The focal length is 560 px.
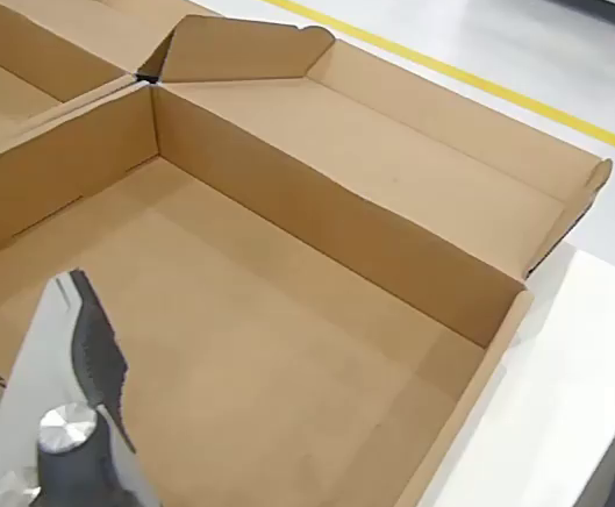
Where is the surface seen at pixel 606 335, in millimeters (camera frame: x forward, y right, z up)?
(394, 221, -64)

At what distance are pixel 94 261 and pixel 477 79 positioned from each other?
6.036ft

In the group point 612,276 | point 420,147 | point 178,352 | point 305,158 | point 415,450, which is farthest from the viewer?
point 420,147

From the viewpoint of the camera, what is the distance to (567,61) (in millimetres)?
2215

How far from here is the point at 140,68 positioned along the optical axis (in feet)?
1.50

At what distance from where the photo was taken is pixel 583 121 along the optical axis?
6.045 feet

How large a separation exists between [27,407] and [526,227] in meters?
0.38

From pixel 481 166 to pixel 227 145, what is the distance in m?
0.24

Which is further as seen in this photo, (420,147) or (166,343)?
(420,147)

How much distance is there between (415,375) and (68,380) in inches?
11.37

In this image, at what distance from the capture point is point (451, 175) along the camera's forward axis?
470mm

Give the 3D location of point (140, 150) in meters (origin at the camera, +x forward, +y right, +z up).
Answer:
(0.472, -0.137, 0.083)

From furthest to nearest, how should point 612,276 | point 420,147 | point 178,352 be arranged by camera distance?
point 420,147, point 612,276, point 178,352

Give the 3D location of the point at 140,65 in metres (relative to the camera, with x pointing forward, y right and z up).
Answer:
(0.457, -0.134, 0.148)

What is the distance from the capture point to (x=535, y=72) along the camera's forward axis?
2092 millimetres

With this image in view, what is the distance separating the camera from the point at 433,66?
199.8 cm

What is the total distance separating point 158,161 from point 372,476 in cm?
31.1

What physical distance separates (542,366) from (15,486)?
350 millimetres

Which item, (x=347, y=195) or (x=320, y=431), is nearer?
(x=320, y=431)

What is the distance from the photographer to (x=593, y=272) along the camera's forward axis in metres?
0.44

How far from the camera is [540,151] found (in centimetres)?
51.9

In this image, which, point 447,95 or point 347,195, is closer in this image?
point 347,195

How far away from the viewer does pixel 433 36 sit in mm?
2204
